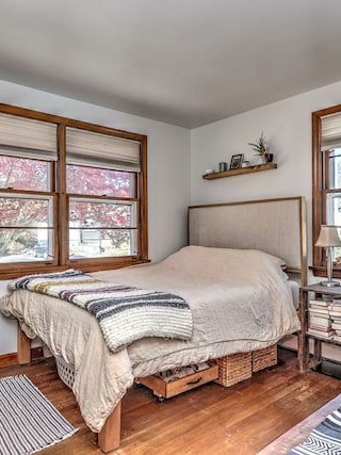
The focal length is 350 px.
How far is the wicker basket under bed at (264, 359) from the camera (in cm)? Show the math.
Edge pixels: (276, 344), (252, 374)
Actual size ≈ 30.1 cm
Apparent size = √((276 - 252)² + (374 - 344)²) = 38 px
Depth = focal length · actual size / apparent size = 350 · 30.1 / 38 = 277.2 cm
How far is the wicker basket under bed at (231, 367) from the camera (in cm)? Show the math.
Edge pixels: (218, 369), (252, 369)
Actual size ≈ 24.7 cm
Apparent size = 252 - 218 = 34 px
Depth = focal length · actual size / apparent size = 350 · 24.7 / 34 = 254.3 cm
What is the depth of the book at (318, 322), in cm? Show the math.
Edge pixels: (308, 321), (330, 322)
Actual size ≈ 17.6 cm
Apparent size = √((330 - 308)² + (322 - 321)²) = 22 px
Depth = focal length · actual size / apparent size = 350 · 17.6 / 22 = 280.0 cm
